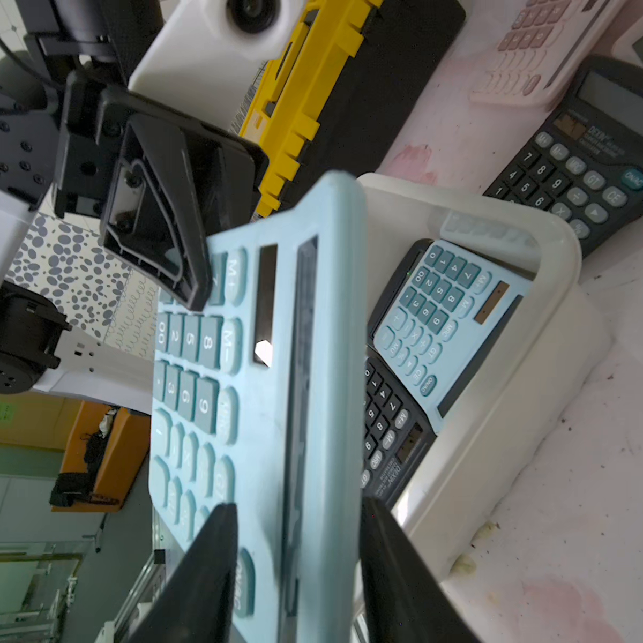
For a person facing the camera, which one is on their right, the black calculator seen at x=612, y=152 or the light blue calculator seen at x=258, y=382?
The light blue calculator.
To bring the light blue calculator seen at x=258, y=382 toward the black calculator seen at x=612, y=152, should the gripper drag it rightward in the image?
Yes.
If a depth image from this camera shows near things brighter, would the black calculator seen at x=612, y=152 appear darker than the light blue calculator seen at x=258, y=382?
Yes.
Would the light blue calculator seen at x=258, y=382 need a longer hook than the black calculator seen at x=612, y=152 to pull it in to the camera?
No.
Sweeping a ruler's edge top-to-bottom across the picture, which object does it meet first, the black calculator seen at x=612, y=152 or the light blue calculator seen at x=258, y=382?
The black calculator.
